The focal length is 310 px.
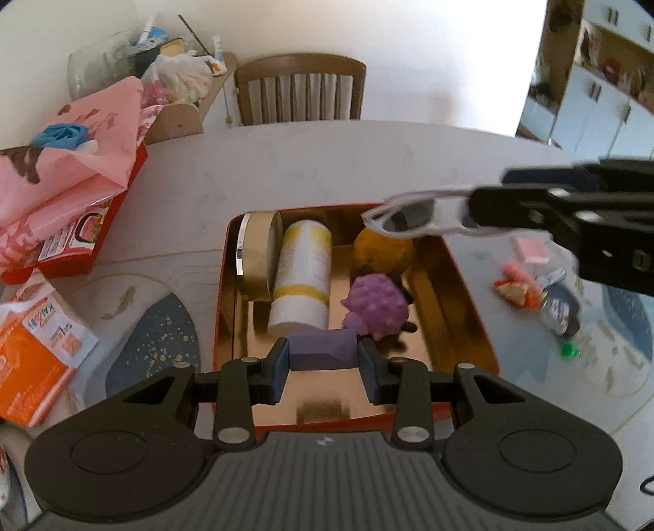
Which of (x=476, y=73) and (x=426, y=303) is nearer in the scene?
(x=426, y=303)

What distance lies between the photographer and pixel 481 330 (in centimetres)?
18.8

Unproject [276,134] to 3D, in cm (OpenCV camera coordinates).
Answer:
(-7.9, -23.5, 48.1)

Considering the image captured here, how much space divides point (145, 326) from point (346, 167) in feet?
1.071

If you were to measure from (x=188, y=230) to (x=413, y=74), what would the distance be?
43.44 inches

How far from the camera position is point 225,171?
1.350 ft

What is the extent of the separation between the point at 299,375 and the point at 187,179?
33.3cm

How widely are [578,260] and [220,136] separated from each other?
54.6 centimetres

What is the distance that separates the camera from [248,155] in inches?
17.23

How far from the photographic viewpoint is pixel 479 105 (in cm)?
109.4

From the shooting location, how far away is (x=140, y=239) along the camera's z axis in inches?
12.91

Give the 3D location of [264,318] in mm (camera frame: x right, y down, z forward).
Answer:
(-51, 40, 259)

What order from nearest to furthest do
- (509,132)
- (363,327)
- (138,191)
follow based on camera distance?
(363,327) < (138,191) < (509,132)

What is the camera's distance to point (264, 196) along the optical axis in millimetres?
373

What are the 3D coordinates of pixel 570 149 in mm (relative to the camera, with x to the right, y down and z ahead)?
(2082, -1029, 1785)

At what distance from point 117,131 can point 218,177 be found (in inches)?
6.50

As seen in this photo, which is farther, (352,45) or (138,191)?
(352,45)

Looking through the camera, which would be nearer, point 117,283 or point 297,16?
point 117,283

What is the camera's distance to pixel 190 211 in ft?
1.170

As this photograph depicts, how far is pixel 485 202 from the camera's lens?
114mm

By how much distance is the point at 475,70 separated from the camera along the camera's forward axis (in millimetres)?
962

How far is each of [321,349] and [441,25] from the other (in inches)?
49.79

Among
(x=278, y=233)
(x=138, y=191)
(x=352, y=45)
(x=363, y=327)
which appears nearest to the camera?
(x=363, y=327)
